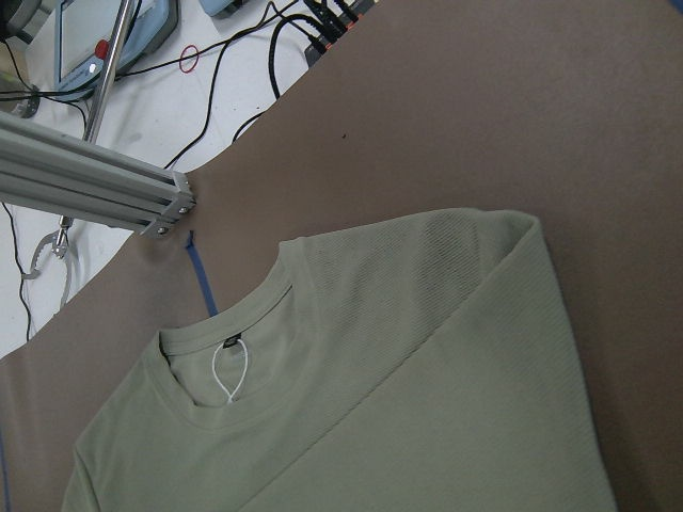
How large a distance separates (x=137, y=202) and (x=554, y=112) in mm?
342

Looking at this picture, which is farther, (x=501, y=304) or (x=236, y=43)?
(x=236, y=43)

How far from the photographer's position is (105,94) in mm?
718

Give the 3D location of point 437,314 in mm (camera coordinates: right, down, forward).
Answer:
(63, 40, 328)

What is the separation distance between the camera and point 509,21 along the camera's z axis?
1.097 ft

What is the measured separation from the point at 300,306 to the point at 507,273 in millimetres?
164

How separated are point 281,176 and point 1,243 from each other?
780mm

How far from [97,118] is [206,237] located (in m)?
0.397

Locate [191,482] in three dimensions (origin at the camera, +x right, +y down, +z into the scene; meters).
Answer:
(-0.130, 0.197, 0.425)

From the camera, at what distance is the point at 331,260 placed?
380 millimetres

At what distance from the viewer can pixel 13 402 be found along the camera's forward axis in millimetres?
611

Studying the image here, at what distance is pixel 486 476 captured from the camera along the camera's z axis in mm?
295

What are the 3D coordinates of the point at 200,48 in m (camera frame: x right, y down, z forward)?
(-0.198, -0.286, 0.684)

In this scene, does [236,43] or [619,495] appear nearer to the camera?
[619,495]

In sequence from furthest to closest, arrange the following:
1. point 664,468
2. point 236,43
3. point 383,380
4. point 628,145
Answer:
1. point 236,43
2. point 383,380
3. point 628,145
4. point 664,468

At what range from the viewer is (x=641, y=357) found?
0.865 ft

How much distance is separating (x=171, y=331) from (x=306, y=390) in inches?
6.51

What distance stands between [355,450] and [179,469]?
0.606ft

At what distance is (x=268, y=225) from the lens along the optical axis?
0.425 meters

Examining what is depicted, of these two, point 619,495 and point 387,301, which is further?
point 387,301

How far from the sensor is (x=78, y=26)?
0.828 meters

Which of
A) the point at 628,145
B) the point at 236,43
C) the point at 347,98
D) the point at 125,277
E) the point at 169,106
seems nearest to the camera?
the point at 628,145

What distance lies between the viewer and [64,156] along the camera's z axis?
0.364m
